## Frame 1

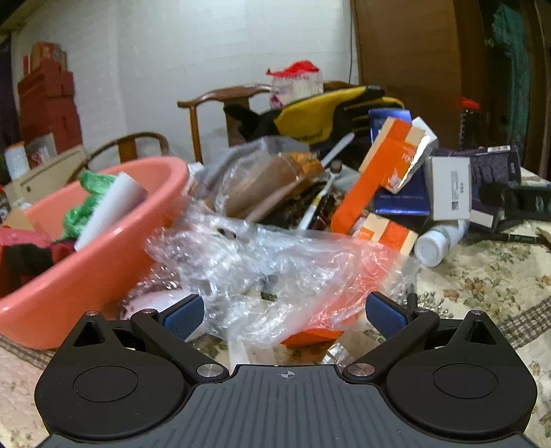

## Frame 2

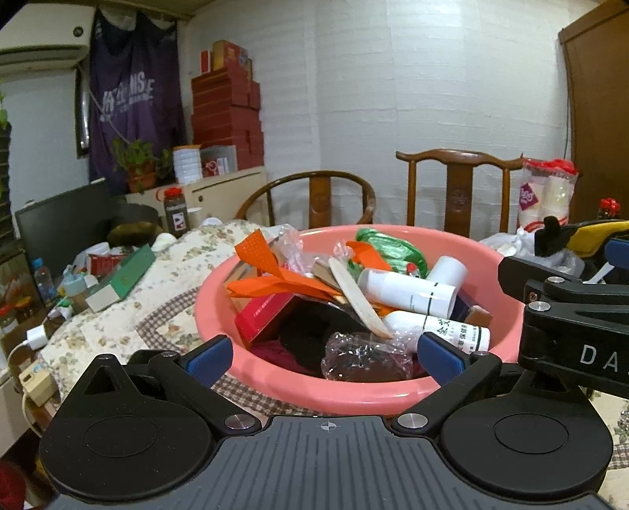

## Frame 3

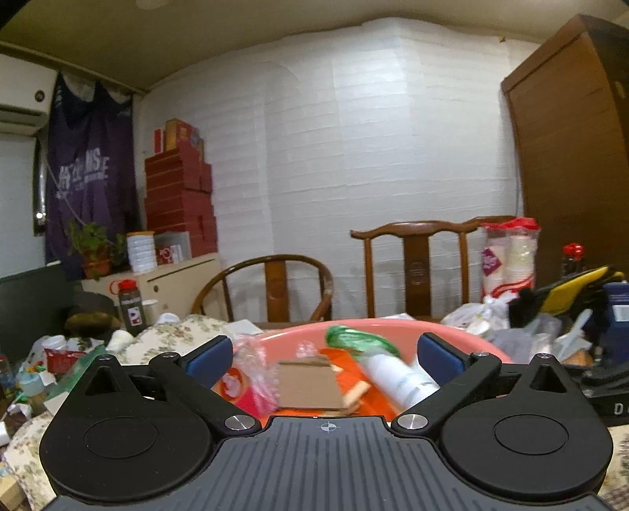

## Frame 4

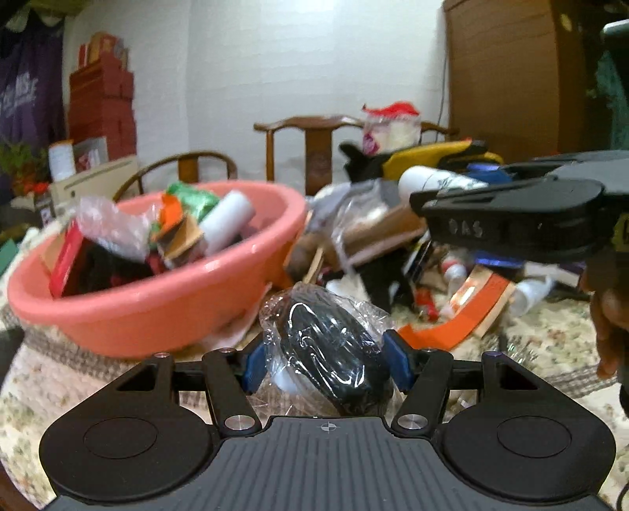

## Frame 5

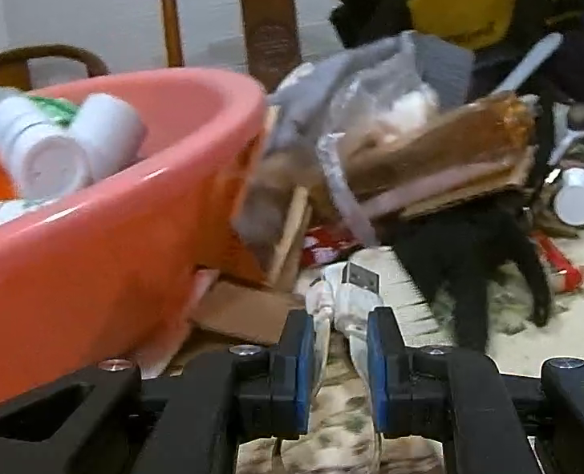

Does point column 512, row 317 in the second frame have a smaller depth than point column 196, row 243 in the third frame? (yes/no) yes
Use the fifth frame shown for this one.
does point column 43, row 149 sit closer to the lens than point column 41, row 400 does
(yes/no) no
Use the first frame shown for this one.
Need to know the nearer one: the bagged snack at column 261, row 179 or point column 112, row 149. the bagged snack at column 261, row 179
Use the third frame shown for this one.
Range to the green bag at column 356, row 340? 14.8 in
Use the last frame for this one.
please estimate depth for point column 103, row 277 8.1 in
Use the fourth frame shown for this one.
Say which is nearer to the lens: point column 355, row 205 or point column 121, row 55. point column 355, row 205
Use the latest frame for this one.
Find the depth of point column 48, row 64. 55.5 in
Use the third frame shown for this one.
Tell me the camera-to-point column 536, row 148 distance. 46.6 in
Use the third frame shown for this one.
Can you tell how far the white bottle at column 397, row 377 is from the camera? 10.2 in
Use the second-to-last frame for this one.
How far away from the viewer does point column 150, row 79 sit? 47.0 in
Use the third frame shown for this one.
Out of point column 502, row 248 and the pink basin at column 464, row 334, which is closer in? the pink basin at column 464, row 334
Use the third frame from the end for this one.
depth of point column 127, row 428 1.9 in
